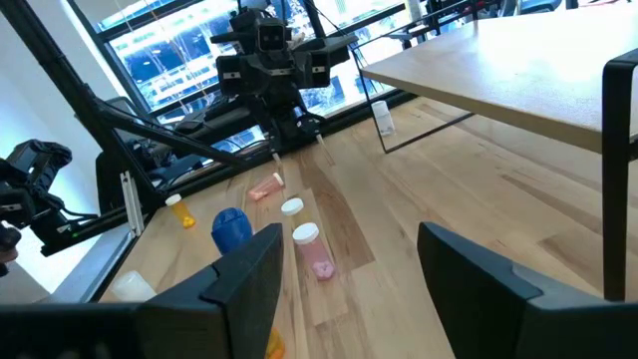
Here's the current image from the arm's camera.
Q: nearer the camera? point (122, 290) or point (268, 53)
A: point (122, 290)
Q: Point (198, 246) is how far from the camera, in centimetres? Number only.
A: 51.5
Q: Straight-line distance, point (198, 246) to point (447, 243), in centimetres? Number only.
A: 49.7
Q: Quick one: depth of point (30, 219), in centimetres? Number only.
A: 69.1
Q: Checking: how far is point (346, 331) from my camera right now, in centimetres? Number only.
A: 28.2
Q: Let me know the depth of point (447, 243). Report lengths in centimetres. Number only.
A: 8.7
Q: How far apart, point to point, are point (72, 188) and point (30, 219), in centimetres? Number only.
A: 222.9
